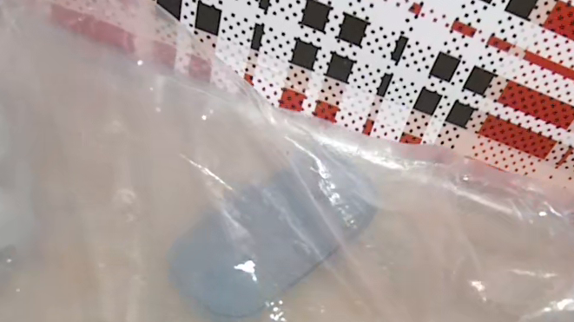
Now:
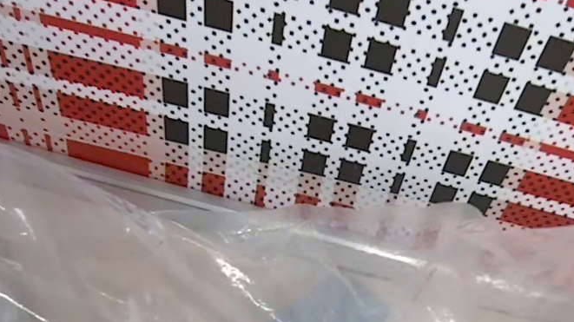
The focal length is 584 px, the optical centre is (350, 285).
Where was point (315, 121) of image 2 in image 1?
[311, 6]
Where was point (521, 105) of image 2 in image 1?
[511, 7]
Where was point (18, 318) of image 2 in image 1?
[7, 134]
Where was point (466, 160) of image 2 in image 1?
[454, 63]
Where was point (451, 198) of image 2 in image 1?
[435, 106]
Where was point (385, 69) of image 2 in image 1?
out of view
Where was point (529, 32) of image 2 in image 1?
out of view
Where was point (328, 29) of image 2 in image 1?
out of view
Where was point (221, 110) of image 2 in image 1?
out of view
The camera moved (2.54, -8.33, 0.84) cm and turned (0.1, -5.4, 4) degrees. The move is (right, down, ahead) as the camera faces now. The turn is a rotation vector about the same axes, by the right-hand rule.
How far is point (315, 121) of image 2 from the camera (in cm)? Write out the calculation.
In image 1: (311, 6)
Lens distortion: small, but non-square pixels can throw off triangulation
Depth by eye ~ 44.8 cm
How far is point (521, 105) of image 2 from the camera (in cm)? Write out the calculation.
In image 1: (511, 7)
Lens distortion: small, but non-square pixels can throw off triangulation
Depth by eye ~ 41.5 cm
